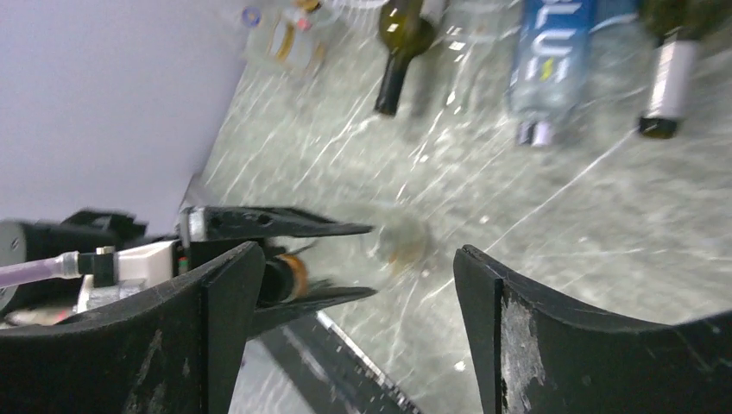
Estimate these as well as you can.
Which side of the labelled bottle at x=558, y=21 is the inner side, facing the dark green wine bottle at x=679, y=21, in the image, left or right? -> right
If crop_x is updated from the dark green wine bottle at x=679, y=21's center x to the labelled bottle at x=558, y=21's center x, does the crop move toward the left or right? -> left
